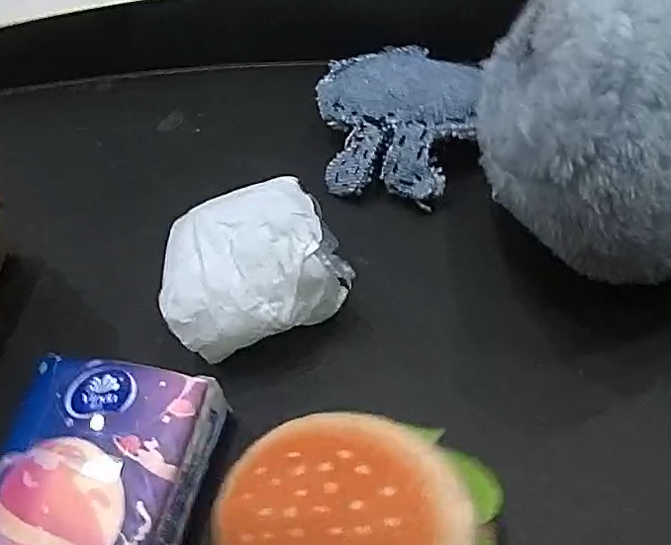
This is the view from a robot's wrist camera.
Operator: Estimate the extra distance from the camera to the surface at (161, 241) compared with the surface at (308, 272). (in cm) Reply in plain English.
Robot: Just about 4.4 cm.
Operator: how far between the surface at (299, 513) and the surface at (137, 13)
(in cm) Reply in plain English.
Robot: That's roughly 22.2 cm.
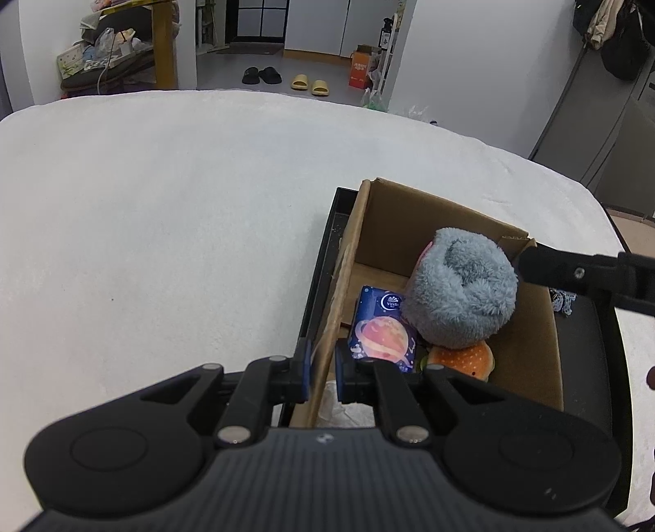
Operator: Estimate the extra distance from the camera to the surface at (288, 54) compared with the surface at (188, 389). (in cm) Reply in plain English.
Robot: Just about 201.0 cm.
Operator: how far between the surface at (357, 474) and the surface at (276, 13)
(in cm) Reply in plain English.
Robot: That's roughly 328.1 cm.
